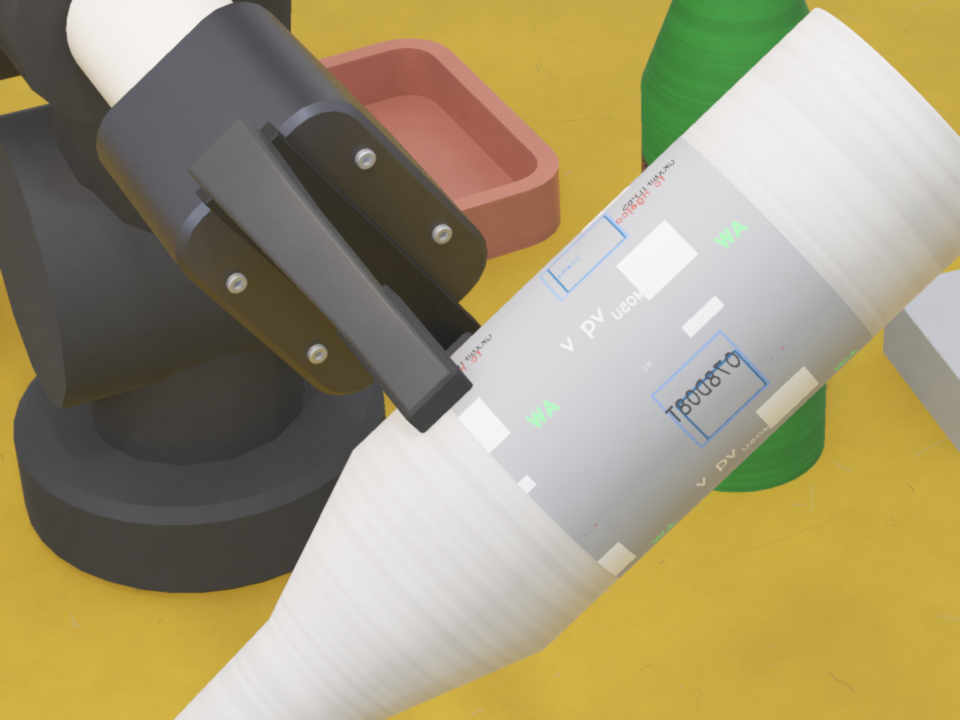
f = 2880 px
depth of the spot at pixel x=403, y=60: 114.9 cm
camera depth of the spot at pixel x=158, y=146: 68.8 cm
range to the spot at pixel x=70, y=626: 90.5 cm
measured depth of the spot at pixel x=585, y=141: 112.9 cm
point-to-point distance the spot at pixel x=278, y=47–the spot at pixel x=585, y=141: 45.0 cm
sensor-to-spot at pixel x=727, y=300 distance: 59.2 cm
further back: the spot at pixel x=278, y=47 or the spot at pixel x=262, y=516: the spot at pixel x=262, y=516
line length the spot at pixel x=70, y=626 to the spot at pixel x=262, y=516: 7.1 cm
